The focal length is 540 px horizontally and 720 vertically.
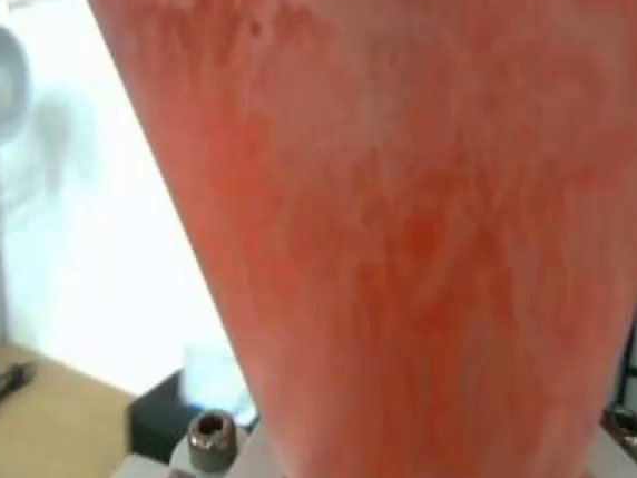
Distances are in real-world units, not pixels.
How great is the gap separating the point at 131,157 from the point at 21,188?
27.9 centimetres

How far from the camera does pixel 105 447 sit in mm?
806

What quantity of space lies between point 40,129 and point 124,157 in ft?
0.63

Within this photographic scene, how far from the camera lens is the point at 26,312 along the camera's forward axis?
3.406 feet

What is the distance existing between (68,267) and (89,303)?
6.3cm

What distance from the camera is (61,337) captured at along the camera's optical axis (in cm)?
100.1

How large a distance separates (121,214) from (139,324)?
14.0 cm

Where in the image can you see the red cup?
(430, 253)

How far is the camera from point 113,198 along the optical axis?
89.2cm

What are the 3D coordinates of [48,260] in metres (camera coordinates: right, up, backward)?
(-0.489, -0.029, -0.986)

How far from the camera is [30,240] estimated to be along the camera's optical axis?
100.0 centimetres

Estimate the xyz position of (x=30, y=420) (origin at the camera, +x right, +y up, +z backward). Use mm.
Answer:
(-454, -215, -848)

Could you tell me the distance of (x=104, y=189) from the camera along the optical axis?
899 millimetres

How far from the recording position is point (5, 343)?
3.487 ft

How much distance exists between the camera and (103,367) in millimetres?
960
